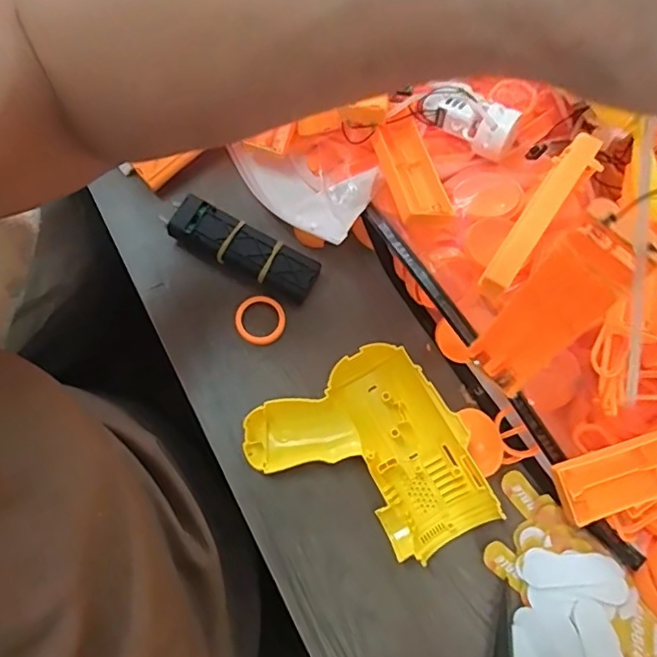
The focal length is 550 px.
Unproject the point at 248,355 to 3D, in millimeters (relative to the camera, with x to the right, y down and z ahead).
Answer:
(-57, 19, 388)

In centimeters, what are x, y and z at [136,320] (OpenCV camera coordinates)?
(-22.0, -1.0, 61.6)

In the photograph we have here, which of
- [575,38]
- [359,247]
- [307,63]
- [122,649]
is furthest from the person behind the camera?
[359,247]

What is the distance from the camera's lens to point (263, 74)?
0.600 feet

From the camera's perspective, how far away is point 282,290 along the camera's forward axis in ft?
1.285

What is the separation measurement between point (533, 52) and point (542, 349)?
160 millimetres

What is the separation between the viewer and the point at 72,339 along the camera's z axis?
52.7cm

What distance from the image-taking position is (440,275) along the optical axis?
36.7 centimetres

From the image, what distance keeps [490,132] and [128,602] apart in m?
0.345

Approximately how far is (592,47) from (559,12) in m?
0.012

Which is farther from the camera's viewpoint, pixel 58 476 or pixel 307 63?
pixel 58 476

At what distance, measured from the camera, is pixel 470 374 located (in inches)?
15.32

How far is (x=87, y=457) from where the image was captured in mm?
231

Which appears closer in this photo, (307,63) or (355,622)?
(307,63)

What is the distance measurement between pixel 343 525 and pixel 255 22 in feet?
0.956

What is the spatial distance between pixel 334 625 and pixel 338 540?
5.0cm

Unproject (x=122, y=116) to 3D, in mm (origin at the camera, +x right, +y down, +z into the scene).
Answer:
(-81, -84, 211)

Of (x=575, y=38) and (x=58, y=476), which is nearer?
(x=575, y=38)

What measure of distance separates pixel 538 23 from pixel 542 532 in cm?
31.5

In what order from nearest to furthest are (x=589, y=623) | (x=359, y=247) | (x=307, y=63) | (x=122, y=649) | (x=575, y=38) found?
(x=575, y=38) < (x=307, y=63) < (x=122, y=649) < (x=589, y=623) < (x=359, y=247)

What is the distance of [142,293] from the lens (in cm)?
39.2

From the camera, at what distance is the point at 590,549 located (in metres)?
0.354

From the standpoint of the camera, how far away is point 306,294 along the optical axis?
1.304ft
